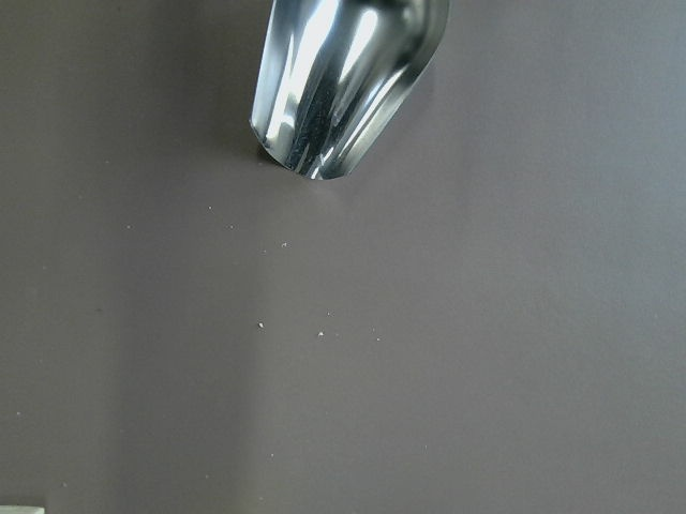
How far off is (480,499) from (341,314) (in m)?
0.158

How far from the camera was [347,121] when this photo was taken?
0.302 m

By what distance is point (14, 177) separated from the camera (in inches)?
12.62

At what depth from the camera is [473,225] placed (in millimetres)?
325

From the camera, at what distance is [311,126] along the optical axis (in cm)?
30.5

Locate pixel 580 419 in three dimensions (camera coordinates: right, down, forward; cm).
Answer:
(15.9, 11.0, 33.3)

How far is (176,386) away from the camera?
0.329m

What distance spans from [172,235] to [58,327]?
9.7 cm

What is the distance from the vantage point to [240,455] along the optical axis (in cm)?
33.2

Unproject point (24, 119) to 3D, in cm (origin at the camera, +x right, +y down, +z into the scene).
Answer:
(-20.7, -8.8, 31.9)

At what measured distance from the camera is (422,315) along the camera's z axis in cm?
32.8

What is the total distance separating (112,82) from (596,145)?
316 mm

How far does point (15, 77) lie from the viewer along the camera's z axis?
1.040 feet

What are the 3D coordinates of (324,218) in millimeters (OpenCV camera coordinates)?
(-13, -24, 324)

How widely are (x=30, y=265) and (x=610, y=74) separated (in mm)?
398

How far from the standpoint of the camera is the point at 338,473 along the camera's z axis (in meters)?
0.333

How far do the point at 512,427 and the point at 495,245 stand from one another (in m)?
0.123

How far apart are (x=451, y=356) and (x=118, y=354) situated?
0.724 ft
